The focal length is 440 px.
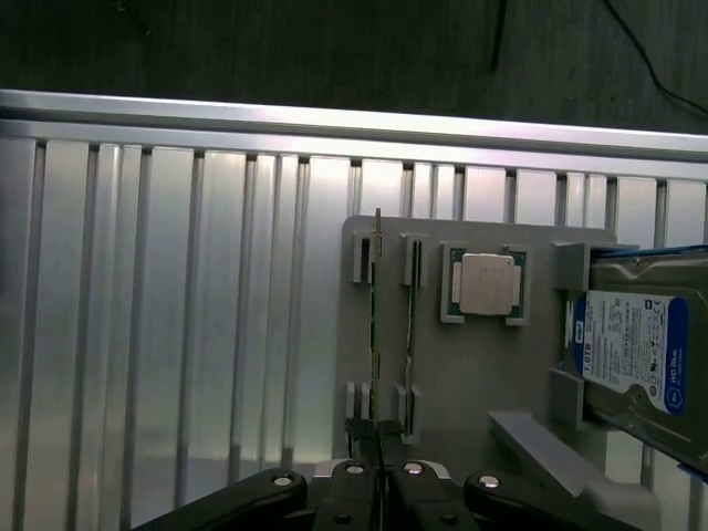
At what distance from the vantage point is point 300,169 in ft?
1.105

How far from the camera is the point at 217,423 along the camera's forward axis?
0.327 m

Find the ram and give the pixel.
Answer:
[376, 333]

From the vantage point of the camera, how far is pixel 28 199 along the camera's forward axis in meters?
0.324

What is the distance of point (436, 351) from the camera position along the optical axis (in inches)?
12.70

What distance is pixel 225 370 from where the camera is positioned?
0.327 meters

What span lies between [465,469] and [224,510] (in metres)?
0.277

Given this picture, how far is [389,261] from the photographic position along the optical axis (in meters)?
0.324

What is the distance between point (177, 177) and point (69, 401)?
7.37 inches

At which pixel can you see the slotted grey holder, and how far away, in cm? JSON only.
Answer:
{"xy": [476, 364], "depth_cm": 32.3}

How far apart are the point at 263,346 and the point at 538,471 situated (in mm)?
200

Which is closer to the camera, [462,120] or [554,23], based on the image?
[462,120]

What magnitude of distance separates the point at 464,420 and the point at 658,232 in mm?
213

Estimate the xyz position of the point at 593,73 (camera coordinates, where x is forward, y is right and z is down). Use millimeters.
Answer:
(1207, 674, -552)

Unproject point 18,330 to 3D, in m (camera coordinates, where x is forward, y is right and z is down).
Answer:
(0.323, -0.251, 0.045)

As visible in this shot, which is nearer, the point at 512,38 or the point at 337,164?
the point at 337,164

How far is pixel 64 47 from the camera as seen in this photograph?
116.0cm

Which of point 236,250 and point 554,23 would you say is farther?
point 554,23

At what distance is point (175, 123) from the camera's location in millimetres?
332
